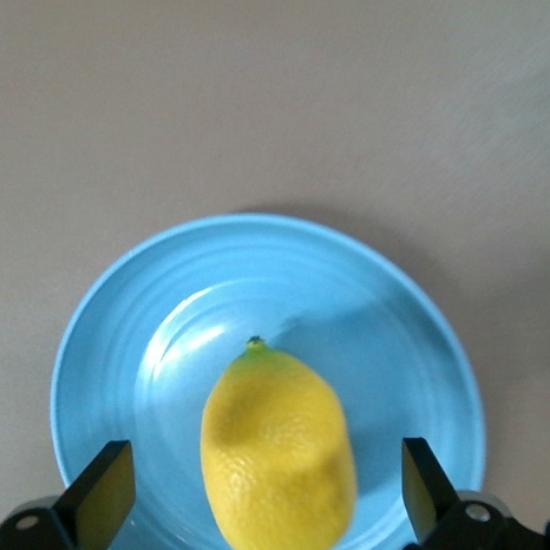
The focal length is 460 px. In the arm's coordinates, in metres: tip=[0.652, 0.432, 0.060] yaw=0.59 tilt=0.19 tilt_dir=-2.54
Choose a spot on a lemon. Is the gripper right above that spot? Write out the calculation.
Lemon: at (276, 453)
Going straight down, the gripper lands at: (269, 445)
Error right in the image ≈ 0.004 m
Error up in the image ≈ -0.001 m
Image right, in the arm's axes = (cos(yaw), sin(yaw)) = (cos(0.59), sin(0.59)) = (0.831, 0.556)
Image up, in the arm's axes = (-sin(yaw), cos(yaw)) = (-0.556, 0.831)
Move = error right · image right + error up · image up = 0.004 · (0.831, 0.556) + (-0.001) · (-0.556, 0.831) = (0.004, 0.001) m
Target = tip + move = (0.652, 0.432) + (0.004, 0.001) = (0.656, 0.433) m
Length of the move = √(0.004² + 0.001²) = 0.004 m
Lined up (within 0.02 m)? 0.004 < 0.02, so yes
